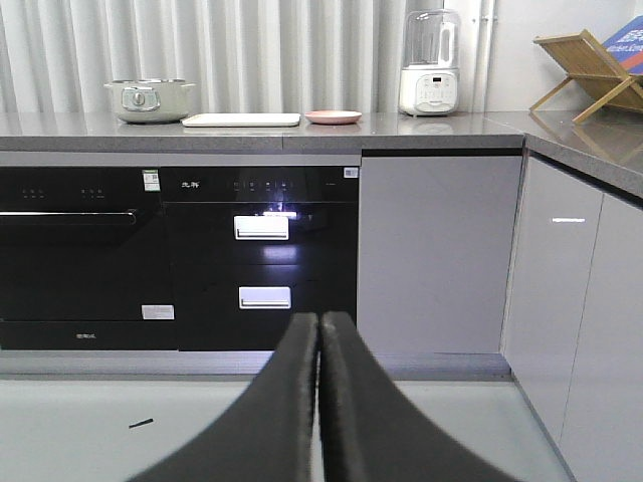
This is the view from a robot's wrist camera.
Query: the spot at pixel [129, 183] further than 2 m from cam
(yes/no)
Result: No
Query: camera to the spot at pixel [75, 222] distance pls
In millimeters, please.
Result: 1512 mm
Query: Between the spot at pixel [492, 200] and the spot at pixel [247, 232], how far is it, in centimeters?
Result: 73.6 cm
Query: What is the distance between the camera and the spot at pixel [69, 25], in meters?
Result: 1.990 m
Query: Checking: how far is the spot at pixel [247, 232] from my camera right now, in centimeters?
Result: 151.7 cm
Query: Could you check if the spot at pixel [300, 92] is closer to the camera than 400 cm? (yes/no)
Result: Yes
